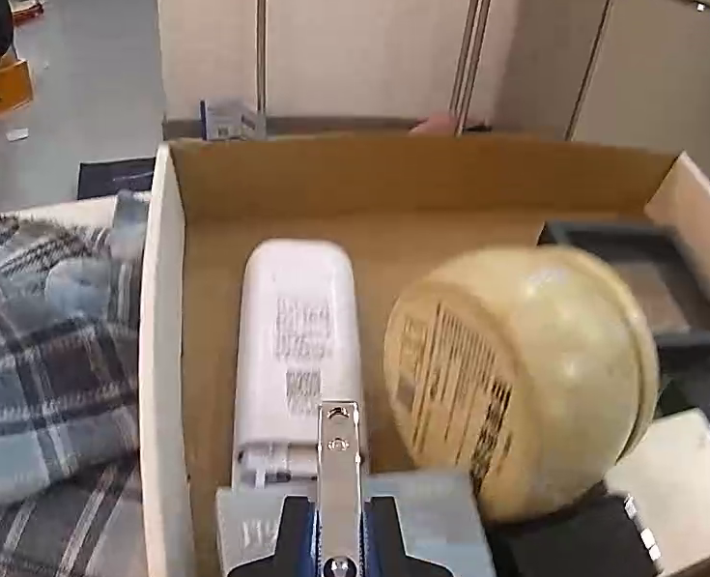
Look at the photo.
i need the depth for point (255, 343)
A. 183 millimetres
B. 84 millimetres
A. 183 millimetres
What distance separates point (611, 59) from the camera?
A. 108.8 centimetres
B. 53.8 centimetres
A. 108.8 centimetres
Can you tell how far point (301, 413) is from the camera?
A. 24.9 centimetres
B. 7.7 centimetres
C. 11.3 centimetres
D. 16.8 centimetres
D. 16.8 centimetres
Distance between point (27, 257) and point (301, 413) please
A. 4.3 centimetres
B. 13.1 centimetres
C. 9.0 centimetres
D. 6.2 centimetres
B. 13.1 centimetres
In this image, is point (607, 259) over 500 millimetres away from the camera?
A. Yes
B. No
B. No
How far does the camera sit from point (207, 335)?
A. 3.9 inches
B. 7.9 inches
B. 7.9 inches
